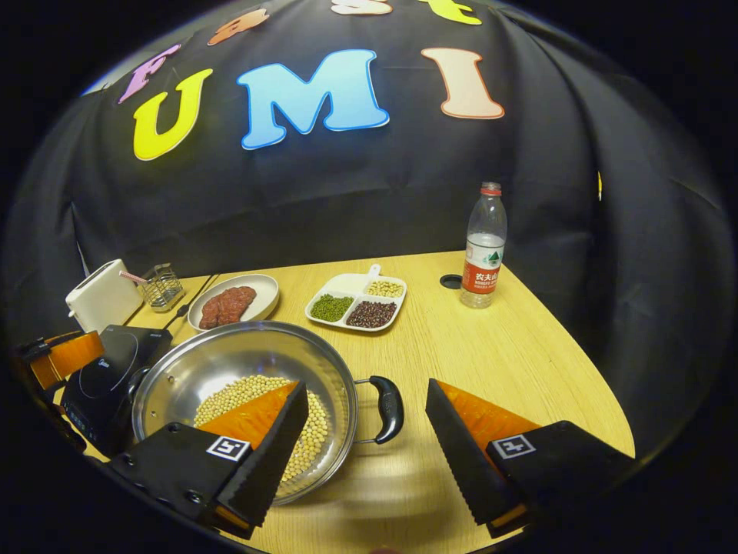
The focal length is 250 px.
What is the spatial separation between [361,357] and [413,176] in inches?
18.21

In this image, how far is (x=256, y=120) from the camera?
443mm

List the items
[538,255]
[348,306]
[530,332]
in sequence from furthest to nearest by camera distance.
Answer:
[538,255] → [348,306] → [530,332]

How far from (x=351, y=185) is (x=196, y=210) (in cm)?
44.1

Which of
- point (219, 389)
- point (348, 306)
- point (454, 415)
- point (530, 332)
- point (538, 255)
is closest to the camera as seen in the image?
point (454, 415)

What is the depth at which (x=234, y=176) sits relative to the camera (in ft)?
1.681

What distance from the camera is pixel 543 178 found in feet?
1.635

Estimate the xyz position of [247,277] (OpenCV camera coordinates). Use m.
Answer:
(-0.285, 0.000, 0.528)

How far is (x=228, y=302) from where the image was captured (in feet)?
1.438

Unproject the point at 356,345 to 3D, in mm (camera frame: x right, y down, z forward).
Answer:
(-19, 115, 355)

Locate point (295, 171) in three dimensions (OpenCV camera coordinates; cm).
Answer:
(-17.4, -28.4, 52.2)

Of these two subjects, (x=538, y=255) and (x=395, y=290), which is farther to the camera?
(x=538, y=255)

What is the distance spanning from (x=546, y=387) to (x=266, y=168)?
72.1 cm

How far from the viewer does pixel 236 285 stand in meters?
0.518

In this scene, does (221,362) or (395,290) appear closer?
(221,362)

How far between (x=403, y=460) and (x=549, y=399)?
0.641ft

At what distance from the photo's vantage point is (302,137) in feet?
1.573

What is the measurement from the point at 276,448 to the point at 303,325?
1.121 ft

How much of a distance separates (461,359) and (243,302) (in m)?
0.416

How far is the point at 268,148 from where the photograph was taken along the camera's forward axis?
48.6 centimetres

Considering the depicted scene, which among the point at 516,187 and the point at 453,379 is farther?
the point at 516,187

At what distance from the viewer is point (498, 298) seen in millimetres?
414

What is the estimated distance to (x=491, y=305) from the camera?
400mm
